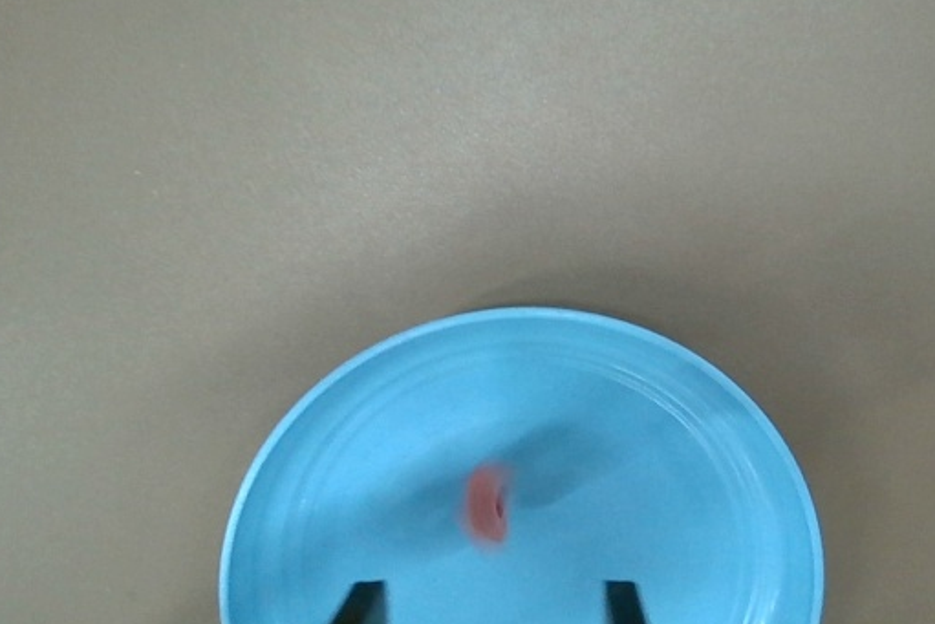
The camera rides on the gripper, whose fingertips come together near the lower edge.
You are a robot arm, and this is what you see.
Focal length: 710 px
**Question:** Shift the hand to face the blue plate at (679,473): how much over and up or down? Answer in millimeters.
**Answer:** Right by 58 mm, then up by 14 mm

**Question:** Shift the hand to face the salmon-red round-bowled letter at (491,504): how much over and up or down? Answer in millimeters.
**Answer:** Left by 6 mm, then up by 4 mm

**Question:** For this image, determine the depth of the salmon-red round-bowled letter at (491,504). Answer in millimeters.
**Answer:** 240 mm

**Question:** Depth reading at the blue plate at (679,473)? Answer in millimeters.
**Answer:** 241 mm

